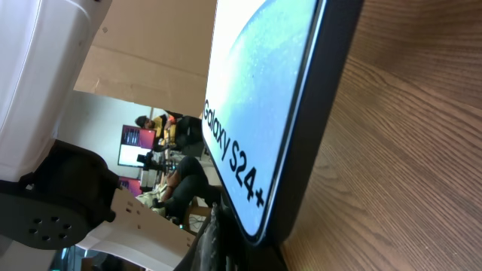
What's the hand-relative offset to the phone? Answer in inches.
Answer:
0.4 inches right, 2.7 inches up, 0.7 inches back.
